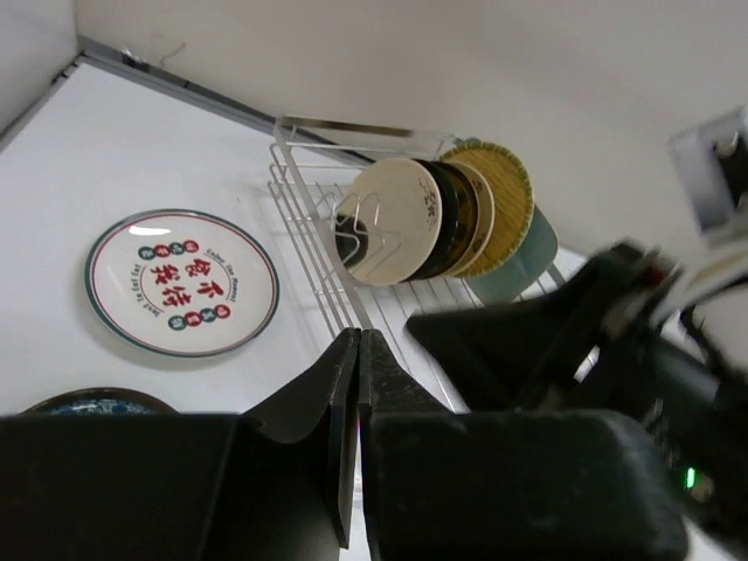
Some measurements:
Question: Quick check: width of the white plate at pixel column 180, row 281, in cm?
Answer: roughly 17.6 cm

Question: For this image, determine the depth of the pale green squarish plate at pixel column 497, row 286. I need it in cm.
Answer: roughly 57.4 cm

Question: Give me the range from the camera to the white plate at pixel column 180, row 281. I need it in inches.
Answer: roughly 17.8 in

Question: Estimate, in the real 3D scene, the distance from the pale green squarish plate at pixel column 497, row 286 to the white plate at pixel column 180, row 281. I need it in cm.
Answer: roughly 36.7 cm

